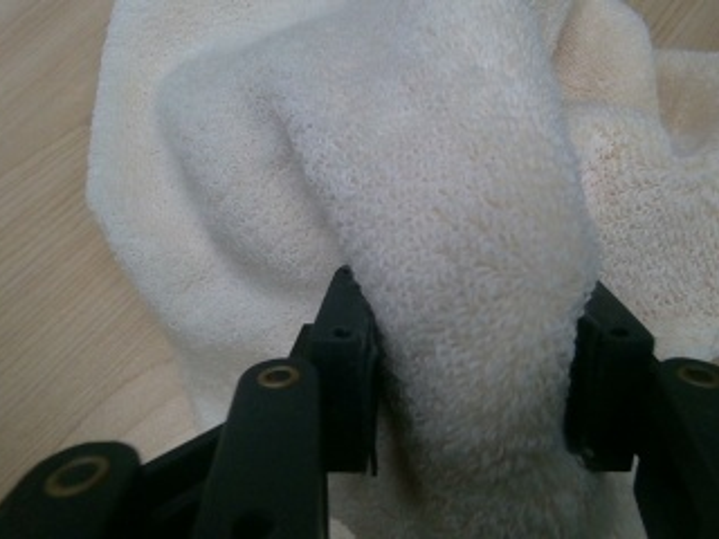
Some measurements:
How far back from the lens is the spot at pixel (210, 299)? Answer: 16.4 cm
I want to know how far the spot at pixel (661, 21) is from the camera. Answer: 21.8 cm
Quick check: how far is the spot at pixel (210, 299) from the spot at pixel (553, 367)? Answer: 11.7 cm
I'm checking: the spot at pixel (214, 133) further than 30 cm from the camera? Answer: no
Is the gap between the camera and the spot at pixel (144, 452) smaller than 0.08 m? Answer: no
